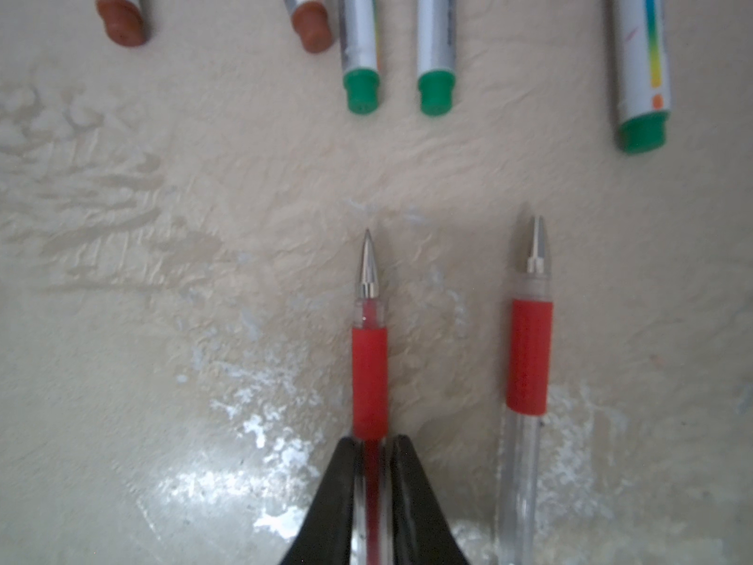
camera to the white markers at pixel <360, 49> distance pls
Answer:
The white markers at pixel <360, 49> have a depth from the camera of 8.7 centimeters.
Where does the white markers at pixel <360, 49> sit laterally compared with the fingertips?
Answer:
The side-to-side move that centers the gripper on the white markers at pixel <360, 49> is 0.5 centimeters to the left.
Determine the lateral and vertical displacement of the end effector required to align it with the uncapped pen at pixel <371, 381> in the gripper's own frame.
Answer:
Before approaching the uncapped pen at pixel <371, 381>, the arm must first move 0.1 centimeters to the left and 2.4 centimeters up.
Camera frame question: should the TCP go up or down to point at the white markers at pixel <360, 49>?
Answer:
In the camera picture, the vertical way to aim at the white markers at pixel <360, 49> is up.
please estimate depth for the uncapped pen at pixel <371, 381>
Answer:
In camera coordinates, the uncapped pen at pixel <371, 381> has a depth of 9.0 centimeters.
